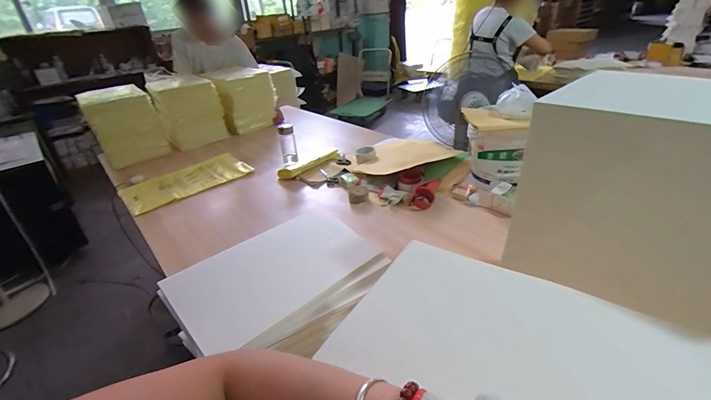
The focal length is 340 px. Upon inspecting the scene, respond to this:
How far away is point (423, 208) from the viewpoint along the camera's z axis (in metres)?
1.16

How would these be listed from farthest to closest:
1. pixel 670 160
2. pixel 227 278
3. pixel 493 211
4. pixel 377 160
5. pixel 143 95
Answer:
pixel 143 95 > pixel 377 160 > pixel 493 211 > pixel 227 278 > pixel 670 160

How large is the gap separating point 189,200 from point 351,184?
0.65 metres

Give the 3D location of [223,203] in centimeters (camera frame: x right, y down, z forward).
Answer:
(-54.2, 1.3, 141.9)

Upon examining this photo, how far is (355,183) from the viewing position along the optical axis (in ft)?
4.40

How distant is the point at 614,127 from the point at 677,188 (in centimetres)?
10.4

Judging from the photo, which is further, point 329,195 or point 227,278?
point 329,195

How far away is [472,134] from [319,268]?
74.4 centimetres

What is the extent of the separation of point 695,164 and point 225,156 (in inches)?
65.22

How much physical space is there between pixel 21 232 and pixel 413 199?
2.36 metres

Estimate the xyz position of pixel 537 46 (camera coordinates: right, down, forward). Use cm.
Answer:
(116.8, -98.9, 221.6)

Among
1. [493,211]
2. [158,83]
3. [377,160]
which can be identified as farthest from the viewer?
[158,83]

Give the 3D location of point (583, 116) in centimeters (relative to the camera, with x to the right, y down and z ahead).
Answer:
(31.3, -11.5, 47.4)

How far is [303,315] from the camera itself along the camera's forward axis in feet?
1.94

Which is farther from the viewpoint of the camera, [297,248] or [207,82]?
[207,82]

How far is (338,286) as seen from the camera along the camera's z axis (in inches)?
24.88

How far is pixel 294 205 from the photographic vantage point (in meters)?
1.30

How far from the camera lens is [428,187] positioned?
1.18 meters

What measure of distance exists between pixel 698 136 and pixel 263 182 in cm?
137.7

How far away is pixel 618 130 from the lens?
17.73 inches

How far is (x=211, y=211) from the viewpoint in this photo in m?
1.39

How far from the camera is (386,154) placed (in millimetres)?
1543
